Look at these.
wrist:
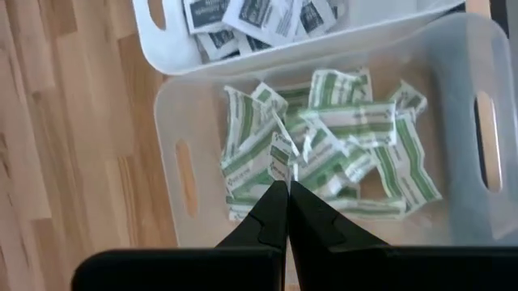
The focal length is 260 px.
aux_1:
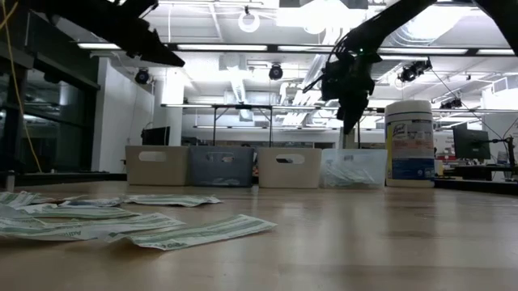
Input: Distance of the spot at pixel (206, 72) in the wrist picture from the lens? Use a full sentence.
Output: From the lens, the spot at pixel (206, 72) in the wrist picture is about 6.4 inches away.
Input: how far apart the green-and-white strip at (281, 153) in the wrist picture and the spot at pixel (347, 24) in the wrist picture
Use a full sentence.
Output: The vector from the green-and-white strip at (281, 153) in the wrist picture to the spot at pixel (347, 24) in the wrist picture has a length of 4.4 inches.
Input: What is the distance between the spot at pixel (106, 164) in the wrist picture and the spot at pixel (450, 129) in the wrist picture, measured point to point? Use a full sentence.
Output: The distance separating the spot at pixel (106, 164) in the wrist picture and the spot at pixel (450, 129) in the wrist picture is roughly 12.4 inches.
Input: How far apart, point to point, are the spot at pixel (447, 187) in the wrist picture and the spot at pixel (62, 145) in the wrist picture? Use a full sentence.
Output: As the crow flies, the spot at pixel (447, 187) in the wrist picture to the spot at pixel (62, 145) in the wrist picture is 14.7 inches.
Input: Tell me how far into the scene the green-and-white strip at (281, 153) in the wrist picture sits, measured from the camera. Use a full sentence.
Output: From the lens, the green-and-white strip at (281, 153) in the wrist picture is about 7.4 inches away.
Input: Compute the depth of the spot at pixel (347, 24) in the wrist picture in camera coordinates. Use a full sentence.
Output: The camera sees the spot at pixel (347, 24) in the wrist picture at a depth of 7.9 inches.
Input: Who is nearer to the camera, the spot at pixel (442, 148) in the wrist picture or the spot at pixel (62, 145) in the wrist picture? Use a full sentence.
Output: Depth-wise, of the spot at pixel (442, 148) in the wrist picture and the spot at pixel (62, 145) in the wrist picture, the nearer is the spot at pixel (442, 148) in the wrist picture.
